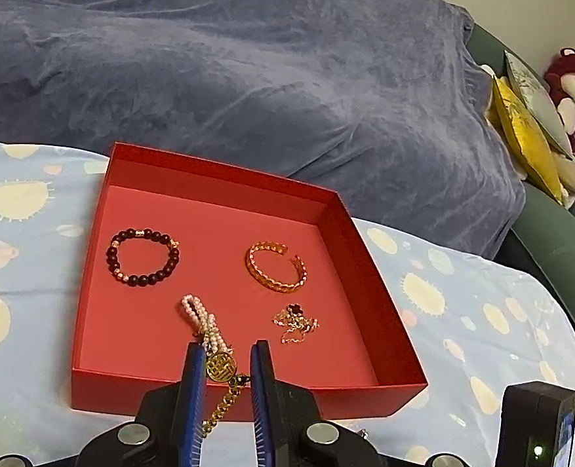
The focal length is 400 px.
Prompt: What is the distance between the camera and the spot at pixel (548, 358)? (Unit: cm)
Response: The distance between the lens and the spot at pixel (548, 358) is 49.1 cm.

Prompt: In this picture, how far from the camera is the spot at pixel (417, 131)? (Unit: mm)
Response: The camera sees the spot at pixel (417, 131) at a depth of 1057 mm.

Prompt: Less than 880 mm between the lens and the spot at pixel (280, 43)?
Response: no

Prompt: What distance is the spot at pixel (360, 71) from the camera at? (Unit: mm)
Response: Looking through the camera, the spot at pixel (360, 71) is about 1181 mm away.

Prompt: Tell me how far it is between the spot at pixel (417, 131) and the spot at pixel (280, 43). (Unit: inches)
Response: The spot at pixel (280, 43) lies at a distance from the spot at pixel (417, 131) of about 18.1 in.

